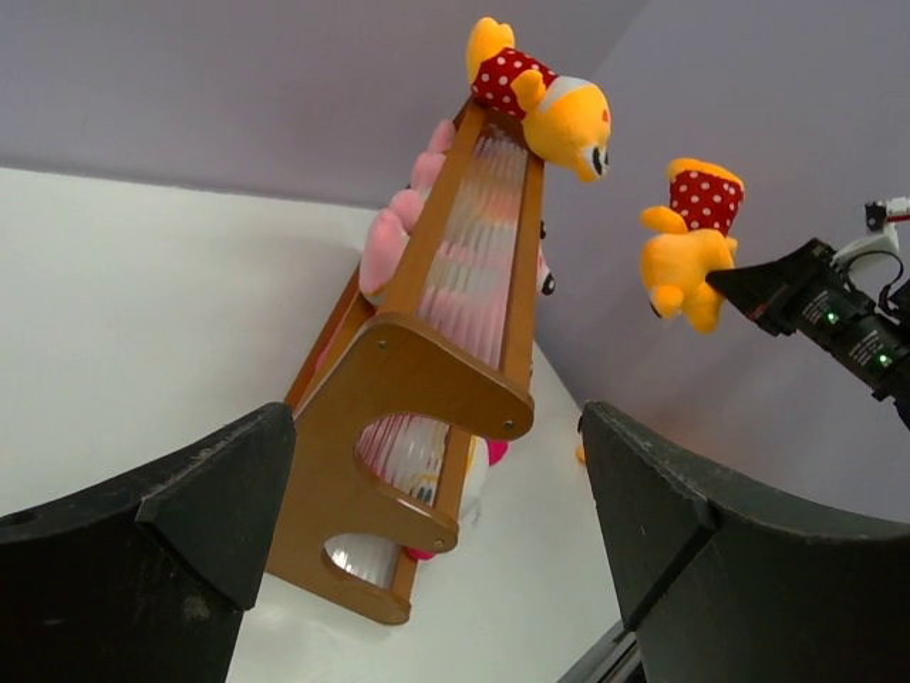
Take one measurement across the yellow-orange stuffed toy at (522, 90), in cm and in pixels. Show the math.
Physical span: about 17.8 cm
Edges: (467, 52), (606, 147)
Span in the image = sqrt((606 - 467)^2 + (147 - 52)^2) = 168 px
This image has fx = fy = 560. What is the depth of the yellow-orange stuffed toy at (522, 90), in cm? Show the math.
Distance from the camera = focal length * physical span / span in the image = 560 * 17.8 / 168 = 59.3 cm
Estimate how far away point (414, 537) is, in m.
0.406
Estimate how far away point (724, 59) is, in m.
0.775
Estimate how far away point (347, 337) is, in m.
0.476
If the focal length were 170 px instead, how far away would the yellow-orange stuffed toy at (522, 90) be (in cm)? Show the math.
Distance from the camera = focal length * physical span / span in the image = 170 * 17.8 / 168 = 18.0 cm
